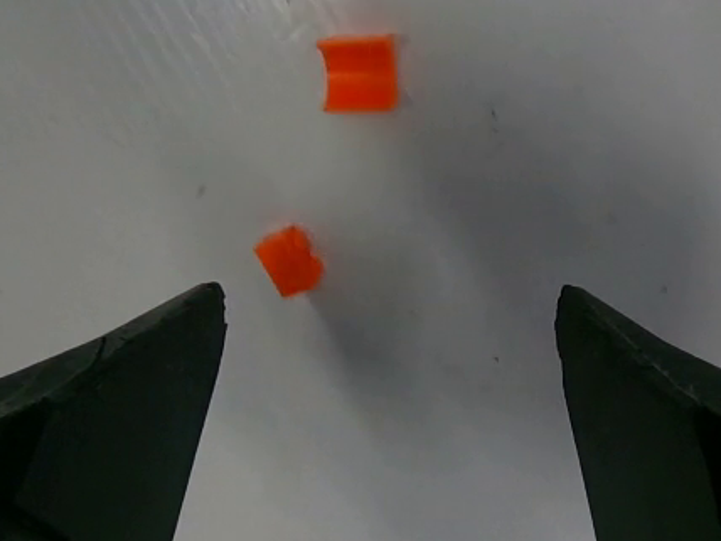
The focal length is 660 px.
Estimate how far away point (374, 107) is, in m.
0.154
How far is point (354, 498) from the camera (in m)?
0.209
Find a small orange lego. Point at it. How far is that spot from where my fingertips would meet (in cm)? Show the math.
Where the fingertips would meet: at (387, 301), depth: about 14.9 cm
Small orange lego: at (290, 263), depth: about 17.2 cm
Forward = object depth - fingertip depth = 17.2 - 14.9 = 2.3 cm
Right of the fingertips: about -2.6 cm
Down from the fingertips: about -0.7 cm
Total distance = sqrt(forward^2 + right^2 + down^2) = sqrt(2.3^2 + (-2.6)^2 + (-0.7)^2) = 3.5 cm
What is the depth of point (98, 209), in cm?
17.9
